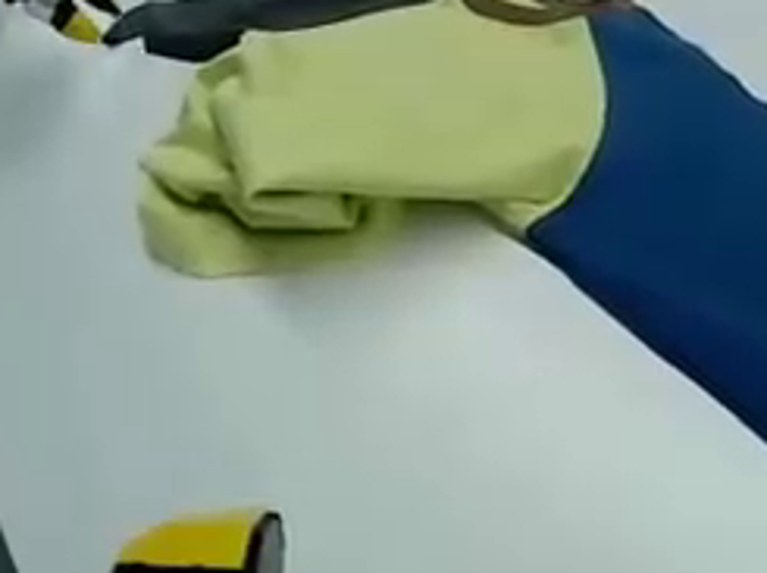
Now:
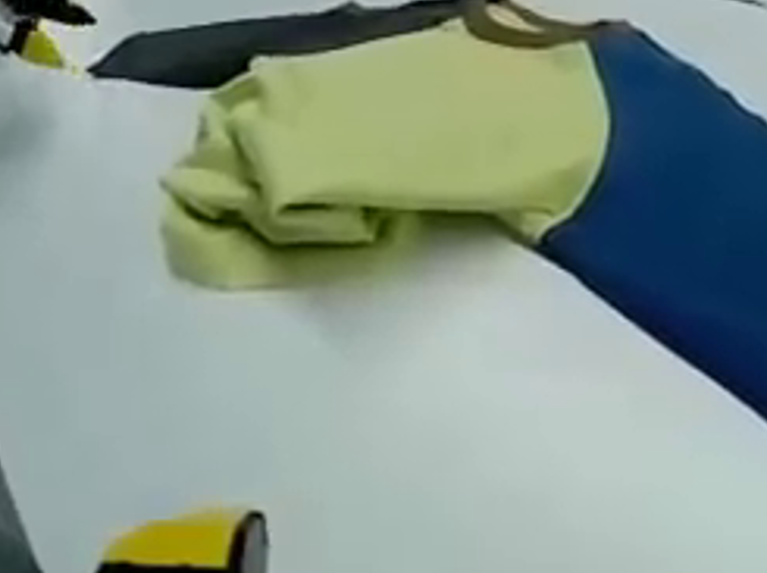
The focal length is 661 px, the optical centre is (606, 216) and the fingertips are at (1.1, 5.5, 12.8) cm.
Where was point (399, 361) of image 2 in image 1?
[382, 353]
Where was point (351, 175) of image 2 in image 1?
[332, 159]
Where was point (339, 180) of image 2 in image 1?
[319, 163]
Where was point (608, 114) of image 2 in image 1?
[605, 97]
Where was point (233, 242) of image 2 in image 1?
[210, 227]
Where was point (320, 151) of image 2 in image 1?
[301, 133]
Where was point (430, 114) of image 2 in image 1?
[419, 94]
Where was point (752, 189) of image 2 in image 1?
[754, 180]
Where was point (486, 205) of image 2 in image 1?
[471, 193]
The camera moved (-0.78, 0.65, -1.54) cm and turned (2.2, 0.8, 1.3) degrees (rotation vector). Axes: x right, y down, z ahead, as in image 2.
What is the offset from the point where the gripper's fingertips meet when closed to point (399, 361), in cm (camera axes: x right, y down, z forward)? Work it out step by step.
In image 1: (382, 353)
Lens distortion: too large to triangulate
Estimated depth: about 25.3 cm
Right of the camera: about -8.4 cm
Down from the camera: about 5.9 cm
From the fingertips = (right, down, depth) - fingertips = (-8.4, 5.9, 25.3) - (1.1, 5.5, 12.8) = (-9.5, 0.4, 12.5) cm
Between the fingers? no
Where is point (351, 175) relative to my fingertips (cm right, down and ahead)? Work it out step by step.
In image 1: (332, 159)
Lens distortion: too large to triangulate
Estimated depth: about 27.0 cm
Right of the camera: about -11.0 cm
Down from the camera: about -1.8 cm
From the fingertips = (right, down, depth) - fingertips = (-11.0, -1.8, 27.0) - (1.1, 5.5, 12.8) = (-12.1, -7.3, 14.2) cm
Between the fingers? no
